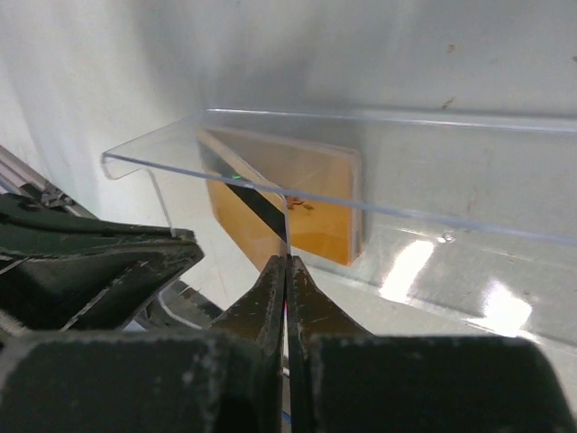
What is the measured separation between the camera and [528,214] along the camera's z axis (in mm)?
136

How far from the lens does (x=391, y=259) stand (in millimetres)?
182

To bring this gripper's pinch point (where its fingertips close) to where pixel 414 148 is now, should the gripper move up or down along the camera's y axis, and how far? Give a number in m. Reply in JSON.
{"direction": "up", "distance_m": 0.044}

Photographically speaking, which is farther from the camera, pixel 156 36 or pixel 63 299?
pixel 156 36

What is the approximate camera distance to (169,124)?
0.746 ft

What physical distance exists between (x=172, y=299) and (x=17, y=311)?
0.655 ft

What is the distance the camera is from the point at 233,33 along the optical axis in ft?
0.555

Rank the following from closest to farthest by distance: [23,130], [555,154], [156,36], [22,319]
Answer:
1. [555,154]
2. [22,319]
3. [156,36]
4. [23,130]

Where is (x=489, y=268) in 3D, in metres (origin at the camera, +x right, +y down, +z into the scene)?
(0.080, 0.021, 0.155)

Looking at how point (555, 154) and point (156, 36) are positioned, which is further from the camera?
point (156, 36)

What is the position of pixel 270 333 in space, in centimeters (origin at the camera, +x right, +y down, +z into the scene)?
(-0.4, 2.3, 7.7)

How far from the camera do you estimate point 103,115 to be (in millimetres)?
266

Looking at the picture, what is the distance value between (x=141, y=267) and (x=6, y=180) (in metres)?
0.394

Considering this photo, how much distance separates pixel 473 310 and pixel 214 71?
0.163m

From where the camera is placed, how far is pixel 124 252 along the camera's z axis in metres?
0.177

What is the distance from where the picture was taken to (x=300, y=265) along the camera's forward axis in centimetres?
12.9

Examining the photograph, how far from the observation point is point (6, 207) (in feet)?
0.524

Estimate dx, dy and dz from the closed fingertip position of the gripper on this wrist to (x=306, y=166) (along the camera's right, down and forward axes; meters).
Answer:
(0.009, -0.040, 0.025)

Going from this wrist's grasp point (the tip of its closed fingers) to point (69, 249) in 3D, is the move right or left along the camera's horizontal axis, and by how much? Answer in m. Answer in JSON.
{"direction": "left", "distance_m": 0.091}

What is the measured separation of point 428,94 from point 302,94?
53 mm

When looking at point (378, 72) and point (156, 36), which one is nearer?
point (378, 72)

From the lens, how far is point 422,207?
0.159m

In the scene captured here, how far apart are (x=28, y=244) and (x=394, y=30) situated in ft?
0.518

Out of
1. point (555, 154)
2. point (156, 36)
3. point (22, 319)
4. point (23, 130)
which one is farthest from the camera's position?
point (23, 130)

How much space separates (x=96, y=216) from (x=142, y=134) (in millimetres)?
165

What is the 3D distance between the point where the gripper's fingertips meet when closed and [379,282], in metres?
0.066

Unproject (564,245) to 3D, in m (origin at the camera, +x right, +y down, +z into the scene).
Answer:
(0.096, 0.010, 0.134)
